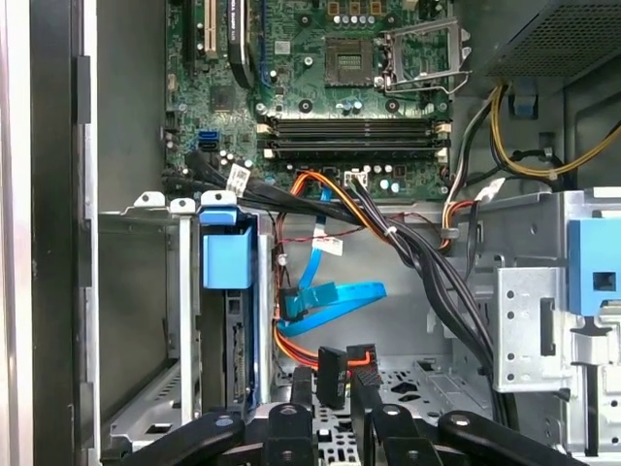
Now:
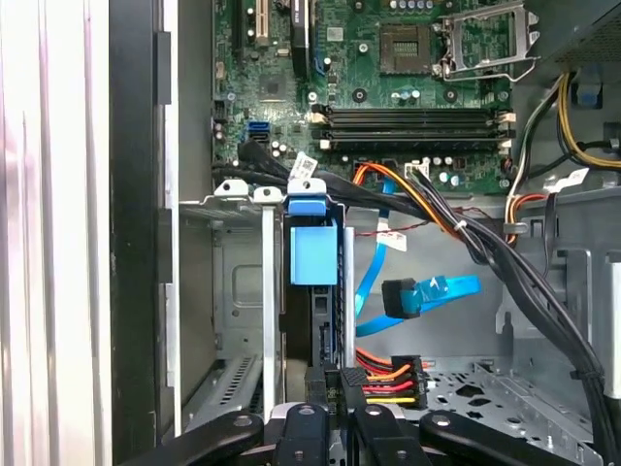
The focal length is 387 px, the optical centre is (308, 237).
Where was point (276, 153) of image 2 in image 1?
[223, 162]
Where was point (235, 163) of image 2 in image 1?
[185, 171]
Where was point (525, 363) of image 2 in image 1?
[461, 361]
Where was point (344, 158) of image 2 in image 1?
[289, 166]
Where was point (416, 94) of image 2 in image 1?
[358, 105]
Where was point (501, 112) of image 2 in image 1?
[438, 122]
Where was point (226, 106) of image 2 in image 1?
[177, 116]
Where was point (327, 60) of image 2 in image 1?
[273, 73]
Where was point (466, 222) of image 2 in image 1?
[396, 228]
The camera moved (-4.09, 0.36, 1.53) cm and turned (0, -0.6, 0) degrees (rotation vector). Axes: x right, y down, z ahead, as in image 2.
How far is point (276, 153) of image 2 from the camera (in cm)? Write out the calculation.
In image 1: (223, 162)
Lens distortion: small
Without the rotation = (223, 162) rotated by (0, 0.6, 0) degrees = (227, 162)
Disparity in x = 227 - 276 = -49 px
Pixels from centre = 227 - 308 = -81 px
Depth = (focal length × move right - pixels from centre × move ahead) / disparity = (387 × (-4.09) - (-81) × 1.53) / (-49) = (-1582.83 - (-123.93)) / (-49) = -1458.9 / (-49) = 29.8 cm
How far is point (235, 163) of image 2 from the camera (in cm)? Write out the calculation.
In image 1: (185, 171)
Lens distortion: small
Without the rotation = (185, 171) rotated by (0, 0.6, 0) degrees = (189, 171)
Disparity in x = 189 - 235 = -46 px
Pixels from centre = 189 - 308 = -119 px
Depth = (focal length × move right - pixels from centre × move ahead) / disparity = (387 × (-4.09) - (-119) × 1.53) / (-46) = (-1582.83 - (-182.07)) / (-46) = -1400.76 / (-46) = 30.5 cm
